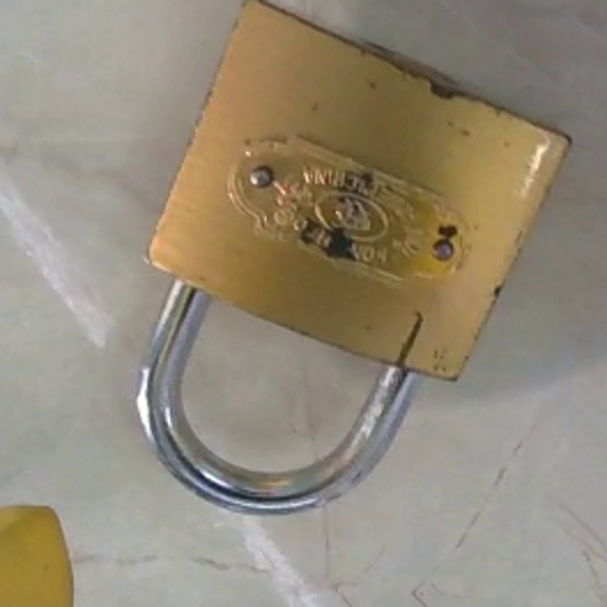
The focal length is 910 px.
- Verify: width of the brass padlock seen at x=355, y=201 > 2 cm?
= yes
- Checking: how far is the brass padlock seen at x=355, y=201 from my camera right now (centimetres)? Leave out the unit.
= 12.1
